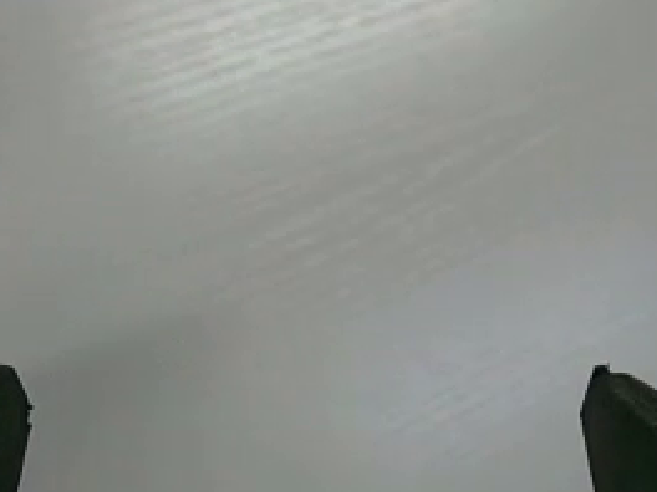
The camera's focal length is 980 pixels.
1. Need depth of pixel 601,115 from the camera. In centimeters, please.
Approximately 31.7 cm
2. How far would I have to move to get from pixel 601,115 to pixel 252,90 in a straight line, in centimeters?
Approximately 11.7 cm
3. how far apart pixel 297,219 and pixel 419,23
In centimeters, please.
Approximately 6.9 cm
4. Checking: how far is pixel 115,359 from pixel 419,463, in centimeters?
Approximately 10.2 cm
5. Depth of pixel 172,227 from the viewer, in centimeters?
Approximately 27.4 cm
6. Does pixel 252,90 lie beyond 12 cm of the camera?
Yes
